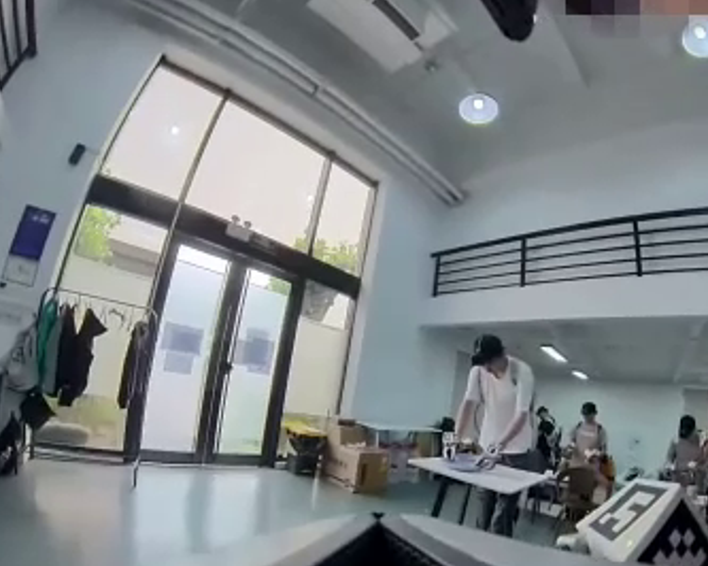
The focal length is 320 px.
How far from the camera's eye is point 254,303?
3639 millimetres

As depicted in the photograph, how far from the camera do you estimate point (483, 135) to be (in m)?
5.233

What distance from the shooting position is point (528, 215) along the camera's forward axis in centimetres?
431.1

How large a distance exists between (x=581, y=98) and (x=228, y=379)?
20.334ft

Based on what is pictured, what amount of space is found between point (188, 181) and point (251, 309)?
5.101ft

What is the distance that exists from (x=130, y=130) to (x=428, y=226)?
14.294 feet

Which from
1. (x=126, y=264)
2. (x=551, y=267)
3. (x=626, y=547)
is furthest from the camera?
(x=551, y=267)

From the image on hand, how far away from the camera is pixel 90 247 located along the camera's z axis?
2.640 m

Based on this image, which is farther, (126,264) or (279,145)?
(279,145)

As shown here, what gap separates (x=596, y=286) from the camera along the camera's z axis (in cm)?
320.0

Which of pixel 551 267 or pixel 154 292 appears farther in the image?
pixel 551 267

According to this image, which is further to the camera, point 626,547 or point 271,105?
point 271,105

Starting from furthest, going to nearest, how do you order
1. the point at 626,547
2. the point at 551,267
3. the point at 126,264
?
the point at 551,267 > the point at 126,264 > the point at 626,547

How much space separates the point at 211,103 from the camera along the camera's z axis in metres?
3.628

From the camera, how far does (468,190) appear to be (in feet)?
17.654

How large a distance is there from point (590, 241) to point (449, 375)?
3.088m

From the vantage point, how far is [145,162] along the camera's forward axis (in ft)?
10.051

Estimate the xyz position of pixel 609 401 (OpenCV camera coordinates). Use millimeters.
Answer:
(5521, 2300, 5424)

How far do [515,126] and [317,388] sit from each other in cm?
509.1

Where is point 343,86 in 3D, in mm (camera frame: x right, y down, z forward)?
(-166, -2732, 4307)

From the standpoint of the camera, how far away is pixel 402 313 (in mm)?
4756

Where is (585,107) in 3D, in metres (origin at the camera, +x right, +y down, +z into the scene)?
(3.299, -2.764, 4.000)

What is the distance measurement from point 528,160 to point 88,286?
580.1cm
